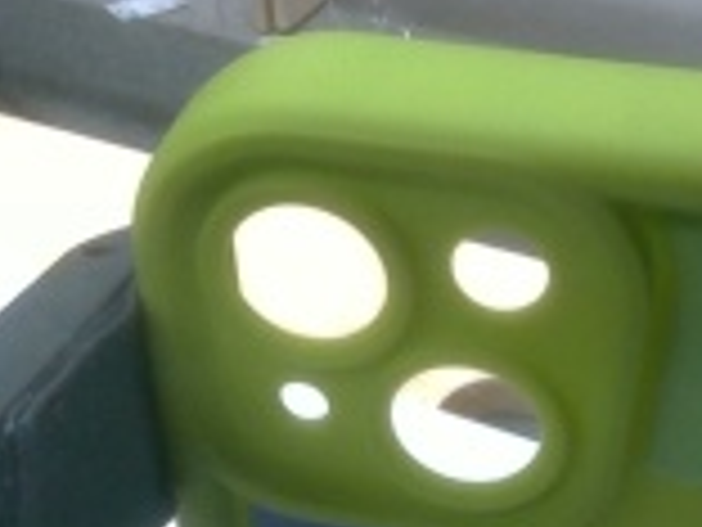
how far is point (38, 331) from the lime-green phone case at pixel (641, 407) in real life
approximately 1.9 inches
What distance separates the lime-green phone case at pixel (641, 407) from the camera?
approximately 3.0 inches
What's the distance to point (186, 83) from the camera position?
approximately 67.4 inches
